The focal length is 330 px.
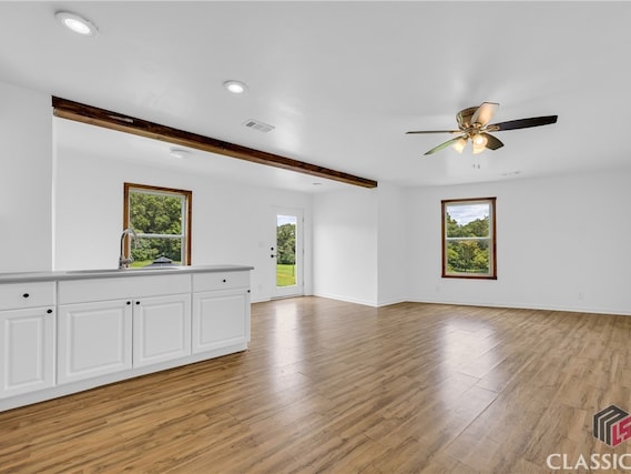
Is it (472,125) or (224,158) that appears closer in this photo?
(472,125)

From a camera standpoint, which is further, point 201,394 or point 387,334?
point 387,334

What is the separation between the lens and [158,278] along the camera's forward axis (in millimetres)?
3059

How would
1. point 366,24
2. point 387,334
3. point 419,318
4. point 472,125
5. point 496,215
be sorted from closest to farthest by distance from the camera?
point 366,24 < point 472,125 < point 387,334 < point 419,318 < point 496,215

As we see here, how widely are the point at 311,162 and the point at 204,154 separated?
1487 mm

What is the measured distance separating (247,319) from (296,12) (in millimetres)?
2917

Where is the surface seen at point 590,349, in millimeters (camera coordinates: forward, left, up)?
(3644, -3109, -1265)

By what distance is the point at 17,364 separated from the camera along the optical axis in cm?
239

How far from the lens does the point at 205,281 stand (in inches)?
132

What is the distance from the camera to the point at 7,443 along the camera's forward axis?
6.70 ft

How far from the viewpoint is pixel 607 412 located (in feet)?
7.40

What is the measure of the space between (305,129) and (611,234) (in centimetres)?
549

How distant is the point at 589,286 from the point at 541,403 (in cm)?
442

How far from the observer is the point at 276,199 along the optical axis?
7292 millimetres

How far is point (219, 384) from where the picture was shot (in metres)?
2.83

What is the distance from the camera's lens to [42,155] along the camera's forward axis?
2765 millimetres

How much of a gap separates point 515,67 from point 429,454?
250 centimetres

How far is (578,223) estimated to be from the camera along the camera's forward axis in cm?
563

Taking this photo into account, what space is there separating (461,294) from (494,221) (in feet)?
5.19

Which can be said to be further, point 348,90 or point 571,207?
point 571,207

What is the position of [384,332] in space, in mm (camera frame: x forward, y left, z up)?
(4492, -936, -1293)

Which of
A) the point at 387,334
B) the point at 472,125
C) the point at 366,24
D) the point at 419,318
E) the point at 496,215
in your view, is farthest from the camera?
the point at 496,215

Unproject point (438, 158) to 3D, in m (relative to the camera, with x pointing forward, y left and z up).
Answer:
(4.63, -1.74, 1.11)
